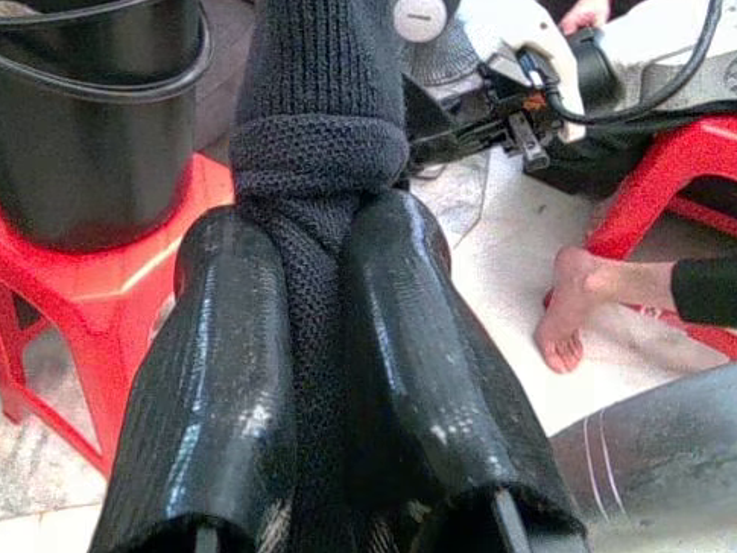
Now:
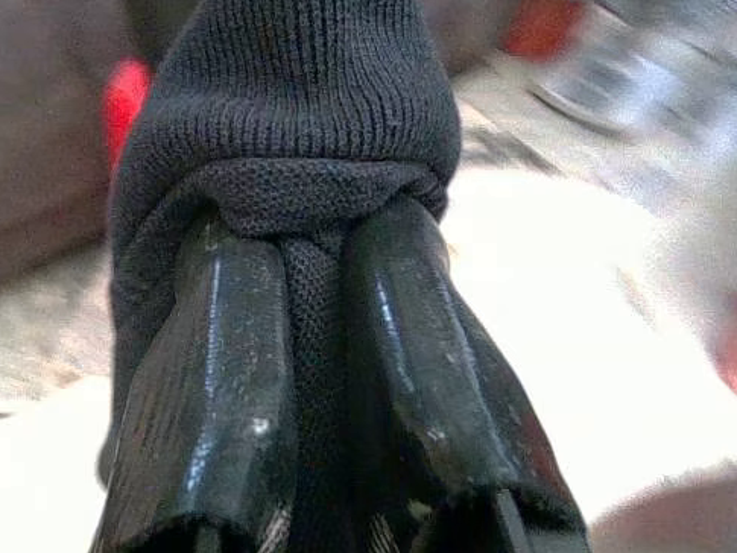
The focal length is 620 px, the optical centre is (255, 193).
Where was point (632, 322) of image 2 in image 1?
hidden
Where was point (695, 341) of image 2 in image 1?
[520, 339]
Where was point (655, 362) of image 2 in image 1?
hidden
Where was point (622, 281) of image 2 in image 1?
hidden
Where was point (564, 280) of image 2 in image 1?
hidden
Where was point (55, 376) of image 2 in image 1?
out of view
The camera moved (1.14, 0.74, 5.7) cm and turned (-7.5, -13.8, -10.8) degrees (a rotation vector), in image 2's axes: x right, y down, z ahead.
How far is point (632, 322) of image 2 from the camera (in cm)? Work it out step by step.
In image 1: hidden, so can't triangulate
Depth by eye ≈ 96.5 cm
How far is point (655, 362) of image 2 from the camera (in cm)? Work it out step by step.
In image 1: hidden, so can't triangulate
Depth by eye ≈ 92.5 cm
